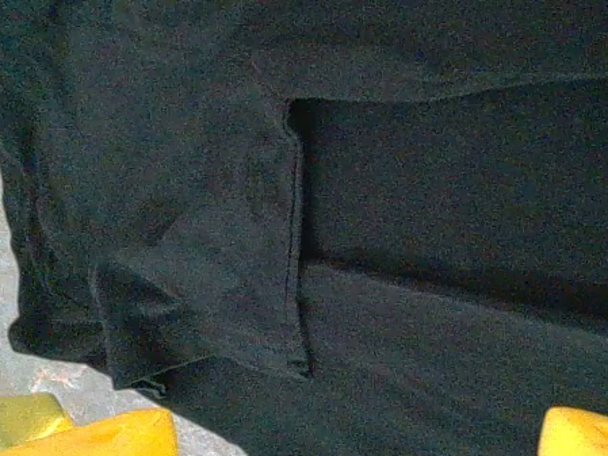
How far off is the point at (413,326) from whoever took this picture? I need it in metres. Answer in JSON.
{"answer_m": 0.183}
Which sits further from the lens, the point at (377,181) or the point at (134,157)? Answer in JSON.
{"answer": "point at (134,157)"}
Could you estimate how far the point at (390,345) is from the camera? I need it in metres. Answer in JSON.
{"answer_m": 0.192}
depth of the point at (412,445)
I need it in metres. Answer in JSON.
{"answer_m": 0.197}
